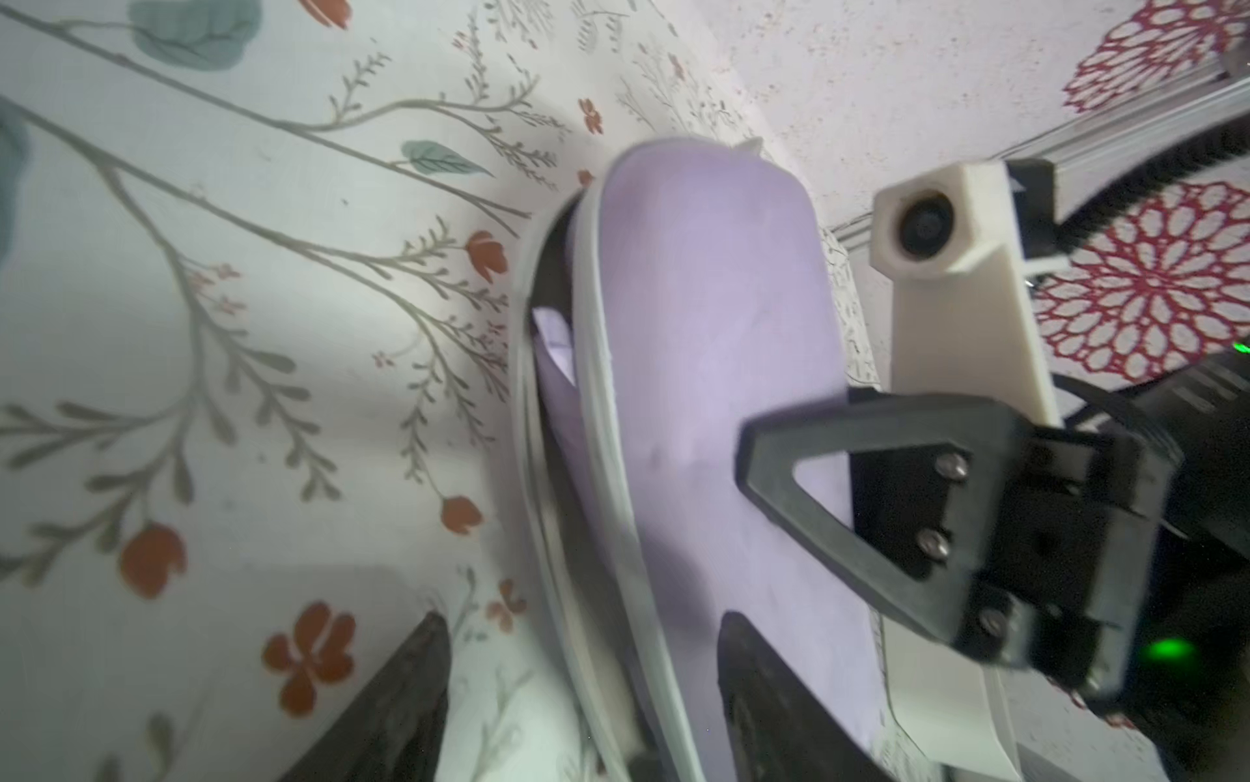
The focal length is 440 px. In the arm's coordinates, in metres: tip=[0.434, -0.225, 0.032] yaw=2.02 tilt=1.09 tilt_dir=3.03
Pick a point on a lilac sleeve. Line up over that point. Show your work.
Lilac sleeve: at (710, 407)
Where the gripper would land: (535, 627)
Error right in the image ≈ 0.013 m
Error up in the image ≈ 0.045 m
Image right, in the arm's axes = (cos(yaw), sin(yaw)) = (cos(2.02), sin(2.02)) = (-0.434, 0.901)
Image up, in the arm's axes = (-sin(yaw), cos(yaw)) = (-0.901, -0.434)
Move = error right * image right + error up * image up = 0.013 * (-0.434, 0.901) + 0.045 * (-0.901, -0.434) = (-0.046, -0.008) m
New position = tip + move = (0.434, -0.225) + (-0.046, -0.008) = (0.388, -0.233) m
Length of the move = sqrt((-0.046)^2 + (-0.008)^2) = 0.047 m
Lined up already (within 0.02 m)? 0.047 >= 0.02, so no
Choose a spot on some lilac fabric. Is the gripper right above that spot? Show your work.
Lilac fabric: at (551, 345)
Where the gripper would land: (535, 627)
Error right in the image ≈ -0.014 m, ignoring height (the point only appears right of the landing spot because of the viewpoint)
Error up in the image ≈ 0.060 m
Image right, in the arm's axes = (cos(yaw), sin(yaw)) = (cos(2.02), sin(2.02)) = (-0.434, 0.901)
Image up, in the arm's axes = (-sin(yaw), cos(yaw)) = (-0.901, -0.434)
Move = error right * image right + error up * image up = -0.014 * (-0.434, 0.901) + 0.060 * (-0.901, -0.434) = (-0.048, -0.039) m
New position = tip + move = (0.434, -0.225) + (-0.048, -0.039) = (0.386, -0.264) m
Length of the move = sqrt((-0.048)^2 + (-0.039)^2) = 0.062 m
Lined up (within 0.02 m)? 0.062 >= 0.02, so no
